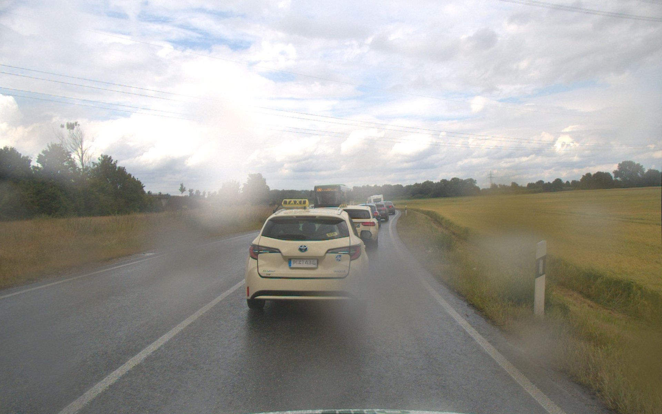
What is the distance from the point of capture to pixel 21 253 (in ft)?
53.8

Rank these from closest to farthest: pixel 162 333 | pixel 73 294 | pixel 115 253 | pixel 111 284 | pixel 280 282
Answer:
pixel 162 333 → pixel 280 282 → pixel 73 294 → pixel 111 284 → pixel 115 253

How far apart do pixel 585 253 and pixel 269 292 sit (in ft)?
50.3

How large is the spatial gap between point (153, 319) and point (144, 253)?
36.6 feet

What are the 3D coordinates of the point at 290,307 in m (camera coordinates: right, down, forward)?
(-0.64, 1.37, 7.69)

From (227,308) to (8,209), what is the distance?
3311 inches

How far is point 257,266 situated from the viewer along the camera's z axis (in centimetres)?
717

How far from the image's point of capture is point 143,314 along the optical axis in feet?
25.9

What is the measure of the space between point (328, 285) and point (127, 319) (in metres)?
2.77

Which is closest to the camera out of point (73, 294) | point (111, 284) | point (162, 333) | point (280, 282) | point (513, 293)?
point (162, 333)

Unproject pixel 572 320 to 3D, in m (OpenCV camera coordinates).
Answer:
(3.01, 1.41, 7.09)

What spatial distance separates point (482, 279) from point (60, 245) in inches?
591

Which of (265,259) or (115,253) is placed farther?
(115,253)

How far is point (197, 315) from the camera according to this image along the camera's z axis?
25.4ft

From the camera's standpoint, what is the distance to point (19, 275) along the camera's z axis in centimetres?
1179

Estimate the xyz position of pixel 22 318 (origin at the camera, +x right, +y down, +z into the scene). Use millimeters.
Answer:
(-4240, 1474, 7515)

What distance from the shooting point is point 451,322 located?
742 cm

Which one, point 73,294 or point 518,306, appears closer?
point 518,306

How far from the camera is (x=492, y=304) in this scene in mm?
7928

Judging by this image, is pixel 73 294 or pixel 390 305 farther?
pixel 73 294

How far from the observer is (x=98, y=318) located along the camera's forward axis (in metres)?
7.65

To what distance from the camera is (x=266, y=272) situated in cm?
713

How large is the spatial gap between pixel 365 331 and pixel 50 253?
14.3m
